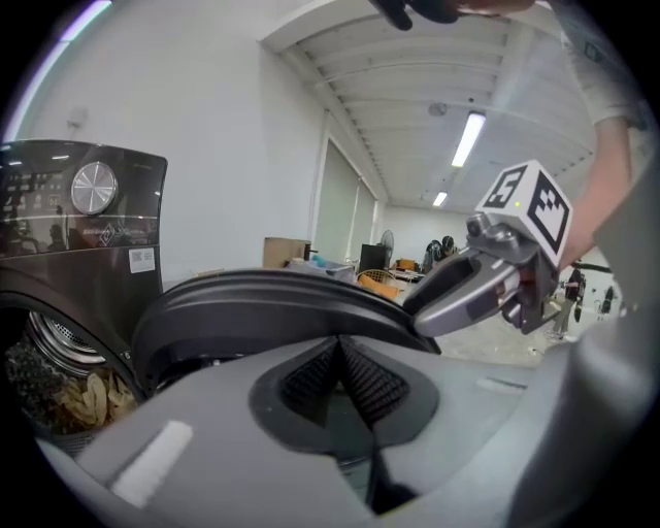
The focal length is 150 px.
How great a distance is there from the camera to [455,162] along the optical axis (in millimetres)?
1818

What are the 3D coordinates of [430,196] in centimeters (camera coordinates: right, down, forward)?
(296.0, -202.8, 404.6)

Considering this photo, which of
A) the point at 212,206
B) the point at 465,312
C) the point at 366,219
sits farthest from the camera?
the point at 366,219

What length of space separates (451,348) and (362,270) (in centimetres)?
162.7

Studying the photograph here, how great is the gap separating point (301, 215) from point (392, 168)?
2825 mm

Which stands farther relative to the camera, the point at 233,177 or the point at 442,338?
the point at 442,338

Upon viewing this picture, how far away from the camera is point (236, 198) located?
0.90 m

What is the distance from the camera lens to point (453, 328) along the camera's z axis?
10.4cm

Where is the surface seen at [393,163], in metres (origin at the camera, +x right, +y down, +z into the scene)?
(1.297, -2.142, 2.871)

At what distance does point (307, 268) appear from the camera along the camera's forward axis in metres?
1.26

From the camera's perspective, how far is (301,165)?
54.78 inches

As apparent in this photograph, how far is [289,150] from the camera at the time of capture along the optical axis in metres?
1.20

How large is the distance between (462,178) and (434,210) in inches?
85.58

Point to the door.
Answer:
(257, 304)

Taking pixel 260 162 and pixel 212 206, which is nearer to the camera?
pixel 212 206

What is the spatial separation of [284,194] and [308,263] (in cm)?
69.0

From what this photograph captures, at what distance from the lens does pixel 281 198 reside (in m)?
1.26

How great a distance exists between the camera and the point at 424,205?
473.8 centimetres

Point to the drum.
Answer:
(62, 382)
